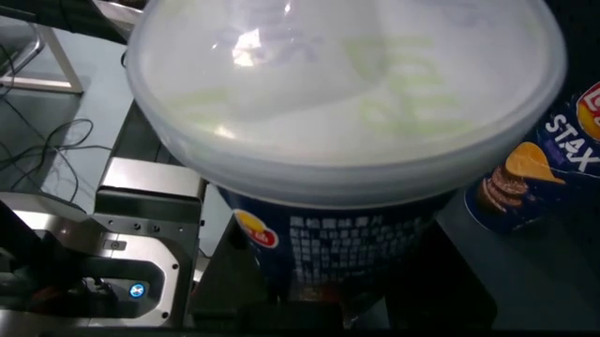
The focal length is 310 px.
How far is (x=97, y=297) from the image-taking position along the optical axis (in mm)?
381

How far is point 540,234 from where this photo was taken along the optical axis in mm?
346

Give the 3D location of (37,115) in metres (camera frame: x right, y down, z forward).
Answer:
(-1.166, -0.229, 1.370)

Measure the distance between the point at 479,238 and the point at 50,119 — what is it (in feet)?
5.537

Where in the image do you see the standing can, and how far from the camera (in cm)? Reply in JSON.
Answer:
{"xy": [534, 178], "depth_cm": 26.8}

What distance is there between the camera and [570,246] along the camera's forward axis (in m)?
0.346

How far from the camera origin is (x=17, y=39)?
1.578 meters

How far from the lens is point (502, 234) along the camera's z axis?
1.097ft

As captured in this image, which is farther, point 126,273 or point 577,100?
point 126,273

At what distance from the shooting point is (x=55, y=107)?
4.614 ft

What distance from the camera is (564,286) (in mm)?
316

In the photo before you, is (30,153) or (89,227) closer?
(89,227)

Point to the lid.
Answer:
(347, 84)

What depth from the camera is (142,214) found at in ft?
1.391

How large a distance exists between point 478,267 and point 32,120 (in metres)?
1.743

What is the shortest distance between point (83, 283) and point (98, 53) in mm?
1649

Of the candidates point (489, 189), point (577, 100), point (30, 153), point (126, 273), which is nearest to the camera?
point (577, 100)

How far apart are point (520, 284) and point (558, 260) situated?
6.7cm

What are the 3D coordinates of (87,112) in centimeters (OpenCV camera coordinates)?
(-96.8, -24.8, 140.5)
